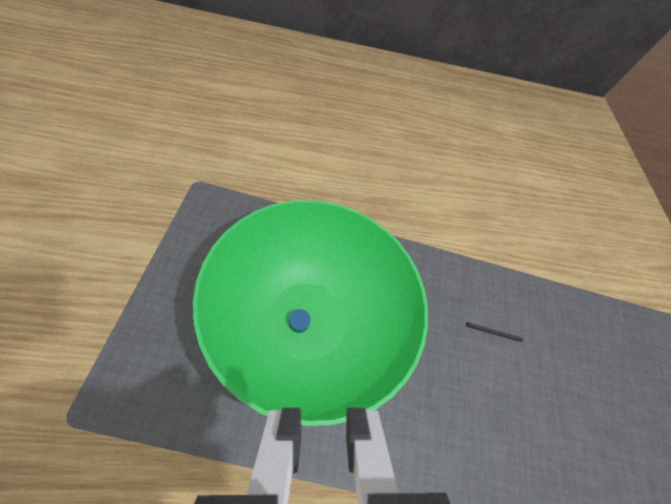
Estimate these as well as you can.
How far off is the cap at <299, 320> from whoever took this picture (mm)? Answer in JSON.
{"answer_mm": 332}
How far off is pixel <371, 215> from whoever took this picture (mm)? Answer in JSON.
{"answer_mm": 430}
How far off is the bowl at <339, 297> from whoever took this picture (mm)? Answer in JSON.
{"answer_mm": 364}
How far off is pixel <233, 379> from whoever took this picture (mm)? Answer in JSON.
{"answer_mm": 266}
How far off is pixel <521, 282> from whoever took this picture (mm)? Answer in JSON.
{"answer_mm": 425}
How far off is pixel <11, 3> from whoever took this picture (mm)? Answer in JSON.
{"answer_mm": 484}
